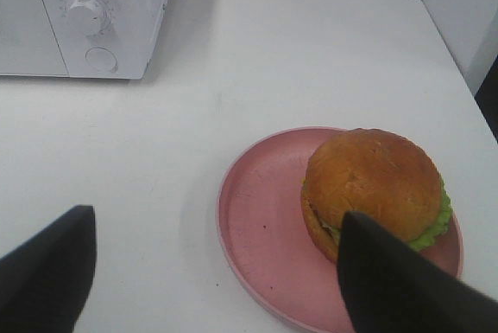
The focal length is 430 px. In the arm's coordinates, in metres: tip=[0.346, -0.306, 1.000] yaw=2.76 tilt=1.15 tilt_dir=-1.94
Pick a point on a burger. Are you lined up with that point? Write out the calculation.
Burger: at (373, 181)
Going straight down, the gripper lands: below the image
Error right in the image ≈ 0.110 m
Error up in the image ≈ 0.128 m
Image right, in the arm's axes = (cos(yaw), sin(yaw)) = (cos(2.76), sin(2.76)) = (-0.928, 0.372)
Image up, in the arm's axes = (-sin(yaw), cos(yaw)) = (-0.372, -0.928)
Move = error right × image right + error up × image up = 0.110 × (-0.928, 0.372) + 0.128 × (-0.372, -0.928) = (-0.150, -0.078) m
New position = tip + move = (0.346, -0.306) + (-0.150, -0.078) = (0.196, -0.384) m
Distance to move = √((-0.150)² + (-0.078)²) = 0.169 m
Lined up (within 0.02 m)? 0.169 ≥ 0.02, so no
